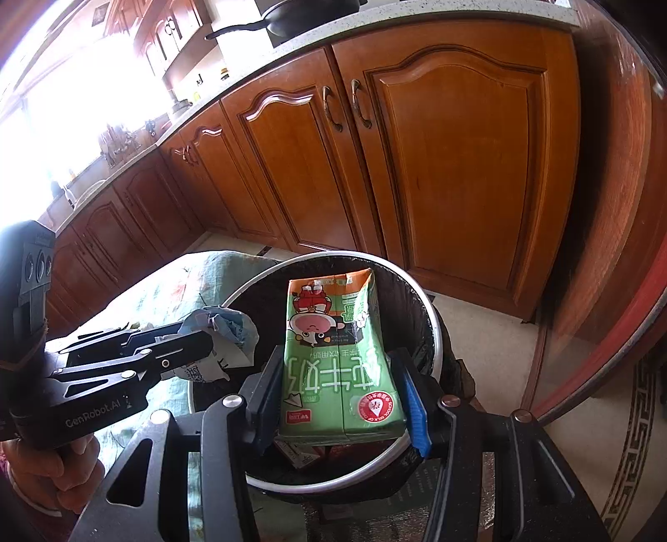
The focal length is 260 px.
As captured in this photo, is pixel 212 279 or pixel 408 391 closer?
pixel 408 391

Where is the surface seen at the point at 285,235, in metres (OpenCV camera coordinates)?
(-0.211, -0.197, 0.983)

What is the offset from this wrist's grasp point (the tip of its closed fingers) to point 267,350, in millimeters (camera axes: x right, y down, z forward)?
(-76, 32, 130)

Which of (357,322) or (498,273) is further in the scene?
(498,273)

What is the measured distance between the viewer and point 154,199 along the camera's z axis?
119.0 centimetres

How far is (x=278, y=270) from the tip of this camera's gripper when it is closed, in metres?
0.142

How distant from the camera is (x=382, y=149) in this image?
488 mm

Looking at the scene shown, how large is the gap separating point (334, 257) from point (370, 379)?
0.518 feet

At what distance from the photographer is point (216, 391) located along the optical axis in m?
0.192

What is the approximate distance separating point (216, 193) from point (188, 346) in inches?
45.72

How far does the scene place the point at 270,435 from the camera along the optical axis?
7.6 cm

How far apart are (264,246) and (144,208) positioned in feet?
2.851

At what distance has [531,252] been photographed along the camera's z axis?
1.456ft

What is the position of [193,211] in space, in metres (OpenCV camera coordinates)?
(-0.933, -0.476, 1.409)

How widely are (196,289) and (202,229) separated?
1445mm

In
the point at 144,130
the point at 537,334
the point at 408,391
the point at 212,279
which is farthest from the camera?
the point at 144,130

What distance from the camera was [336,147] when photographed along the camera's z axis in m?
0.545

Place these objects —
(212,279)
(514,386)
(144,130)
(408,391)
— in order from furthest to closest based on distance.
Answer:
(144,130) → (514,386) → (212,279) → (408,391)

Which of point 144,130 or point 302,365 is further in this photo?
point 144,130

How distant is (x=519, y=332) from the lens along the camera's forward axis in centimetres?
59.4

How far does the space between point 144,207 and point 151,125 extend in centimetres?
70.0

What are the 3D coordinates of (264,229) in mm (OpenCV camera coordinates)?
(-321, -242, 1057)

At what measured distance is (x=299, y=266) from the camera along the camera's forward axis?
248 mm

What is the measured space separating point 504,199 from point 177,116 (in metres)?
1.757

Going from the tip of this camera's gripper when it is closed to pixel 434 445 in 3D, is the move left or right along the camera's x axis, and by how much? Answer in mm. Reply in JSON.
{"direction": "right", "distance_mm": 28}

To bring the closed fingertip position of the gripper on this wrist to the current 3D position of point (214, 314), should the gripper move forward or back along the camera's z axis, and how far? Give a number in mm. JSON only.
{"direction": "forward", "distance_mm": 28}

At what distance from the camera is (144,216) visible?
1.174 m
